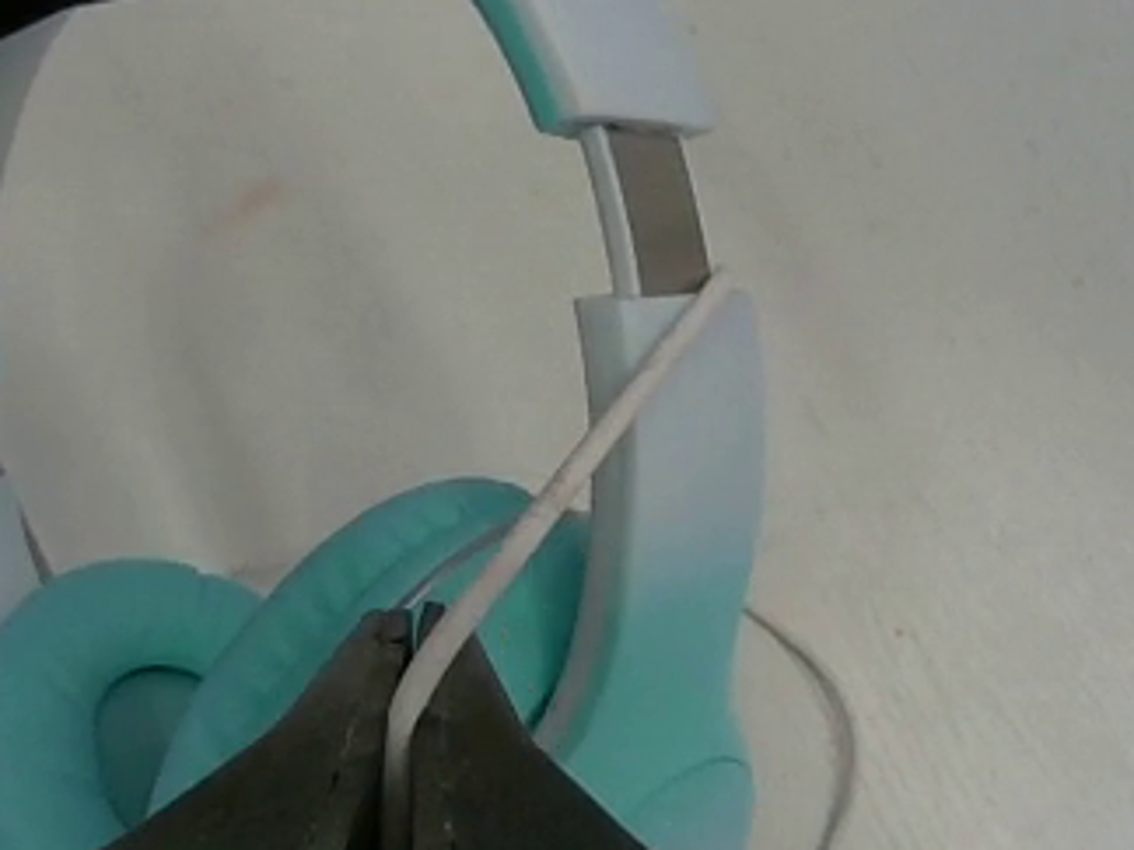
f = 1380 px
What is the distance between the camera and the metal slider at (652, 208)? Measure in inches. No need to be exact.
About 6 in

